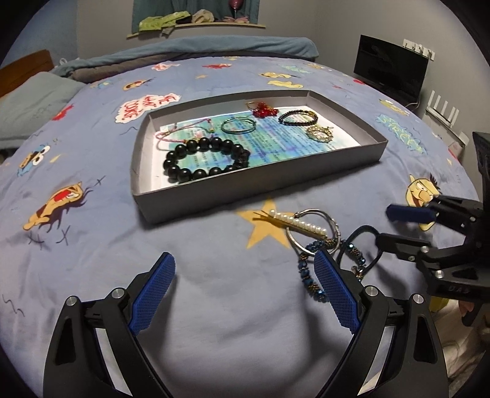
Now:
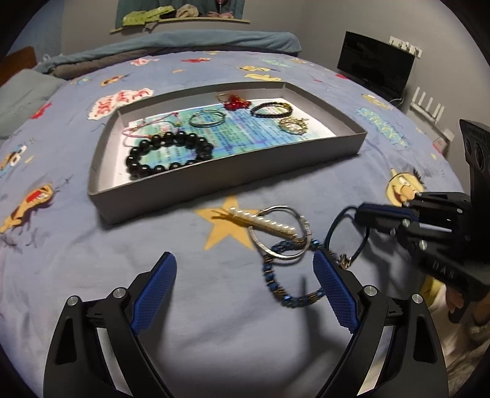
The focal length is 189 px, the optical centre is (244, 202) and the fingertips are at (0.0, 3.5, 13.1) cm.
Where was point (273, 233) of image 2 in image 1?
[307, 233]
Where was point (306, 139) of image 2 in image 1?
[333, 147]
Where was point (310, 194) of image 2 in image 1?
[339, 199]
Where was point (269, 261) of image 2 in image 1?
[304, 259]
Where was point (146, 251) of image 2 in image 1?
[191, 250]
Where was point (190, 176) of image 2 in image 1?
[231, 181]
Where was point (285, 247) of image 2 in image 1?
[318, 246]
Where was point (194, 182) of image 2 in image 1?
[234, 187]
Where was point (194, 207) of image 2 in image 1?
[235, 209]
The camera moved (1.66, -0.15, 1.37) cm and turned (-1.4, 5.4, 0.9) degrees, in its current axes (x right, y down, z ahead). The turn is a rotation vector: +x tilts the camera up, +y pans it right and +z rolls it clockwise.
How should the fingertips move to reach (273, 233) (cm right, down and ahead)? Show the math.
In image 1: (307, 233)
Lens distortion: too large to triangulate
Estimated depth ≈ 14.4 cm
Right of the camera = (x - centre x) * depth / focal length = (273 - 244) * 14.4 / 189 = 2.2 cm
Down from the camera = (y - centre y) * depth / focal length = (233 - 202) * 14.4 / 189 = 2.4 cm
Offset = (right, down, depth) - fingertips = (2.2, 2.4, 14.4) - (0.0, 3.5, 13.1) = (2.2, -1.1, 1.3) cm
Between the fingers? no
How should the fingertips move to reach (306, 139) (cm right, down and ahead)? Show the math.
In image 1: (333, 147)
Lens distortion: too large to triangulate
Estimated depth ≈ 22.2 cm
Right of the camera ≈ 7.8 cm
Down from the camera ≈ -8.1 cm
Offset = (right, down, depth) - fingertips = (7.8, -8.1, 22.2) - (0.0, 3.5, 13.1) = (7.8, -11.6, 9.1) cm
Between the fingers? no
